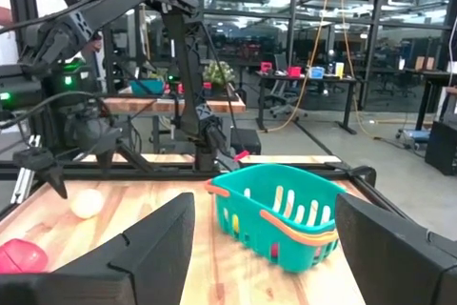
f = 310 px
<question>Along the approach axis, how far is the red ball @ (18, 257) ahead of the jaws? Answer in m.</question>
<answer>0.217</answer>
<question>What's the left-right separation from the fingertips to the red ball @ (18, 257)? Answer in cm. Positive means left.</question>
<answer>29.8</answer>
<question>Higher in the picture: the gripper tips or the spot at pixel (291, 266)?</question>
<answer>the gripper tips</answer>
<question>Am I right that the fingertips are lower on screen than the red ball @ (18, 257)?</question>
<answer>no</answer>
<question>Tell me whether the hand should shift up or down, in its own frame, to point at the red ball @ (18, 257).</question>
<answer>down</answer>
